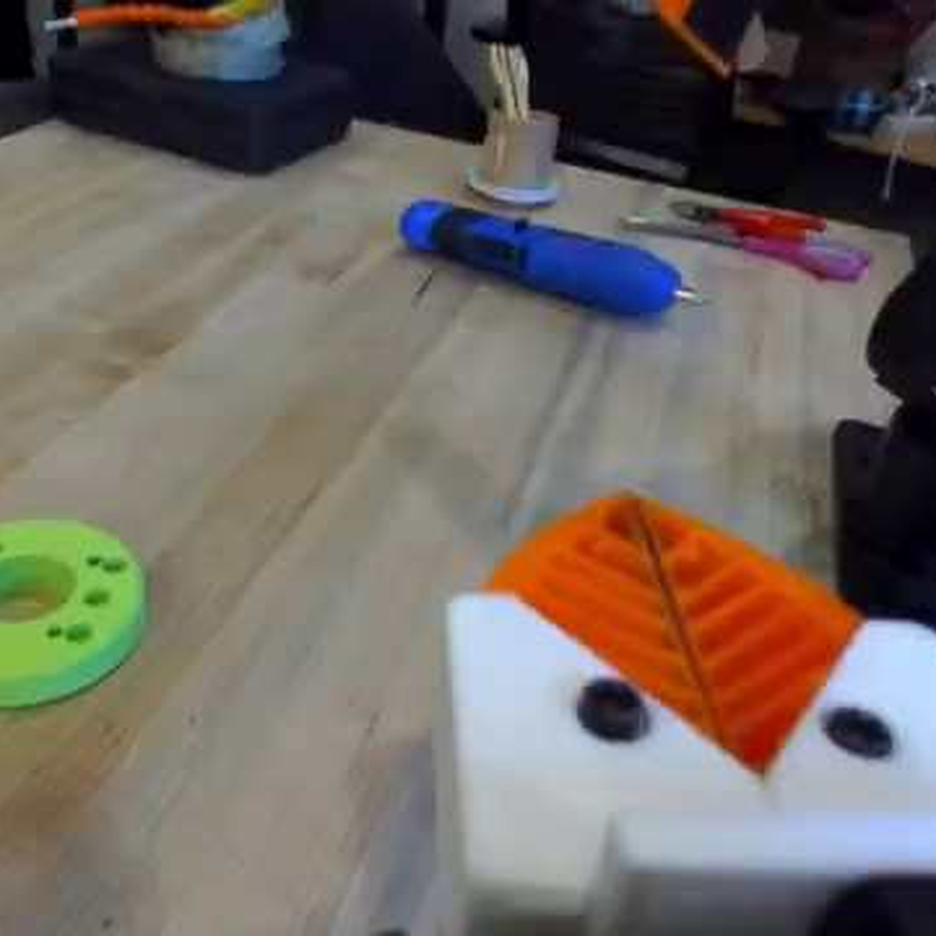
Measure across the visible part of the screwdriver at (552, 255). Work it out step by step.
Actual span ≈ 4.4 cm
Edge pixels: (541, 291), (561, 229)
Span in pixels = √((561 − 541)² + (291 − 229)²) = 65 px
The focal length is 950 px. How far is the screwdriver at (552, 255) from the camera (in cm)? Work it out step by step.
Distance = focal length × actual span / span in pixels = 950 × 4.4 / 65 = 64.3 cm
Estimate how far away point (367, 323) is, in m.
0.61
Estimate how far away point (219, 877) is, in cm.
29.8
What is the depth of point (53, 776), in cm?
32.1
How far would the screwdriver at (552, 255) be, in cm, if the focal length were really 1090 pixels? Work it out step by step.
Distance = focal length × actual span / span in pixels = 1090 × 4.4 / 65 = 73.8 cm
